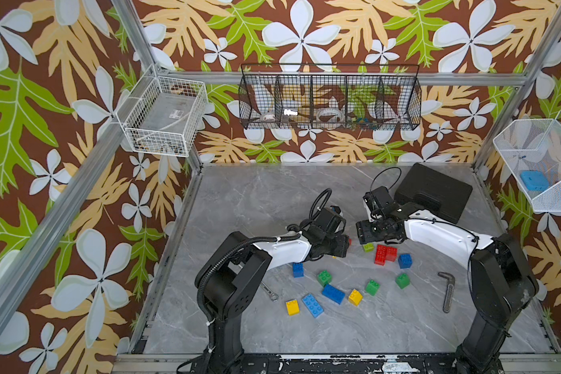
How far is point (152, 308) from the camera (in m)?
0.891
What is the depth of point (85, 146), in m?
0.675
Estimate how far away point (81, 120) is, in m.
0.660
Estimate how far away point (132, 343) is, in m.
0.848
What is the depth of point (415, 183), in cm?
111.9
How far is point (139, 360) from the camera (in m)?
0.788
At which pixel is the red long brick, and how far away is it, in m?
(383, 254), 0.949 m
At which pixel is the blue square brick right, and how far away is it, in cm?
(405, 260), 92.9 cm
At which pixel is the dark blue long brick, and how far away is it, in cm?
(337, 295), 87.6 cm
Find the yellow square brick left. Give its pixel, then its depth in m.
(293, 307), 0.847 m
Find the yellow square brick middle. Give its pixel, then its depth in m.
(355, 298), 0.867 m
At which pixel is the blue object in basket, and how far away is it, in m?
(534, 180), 0.823 m
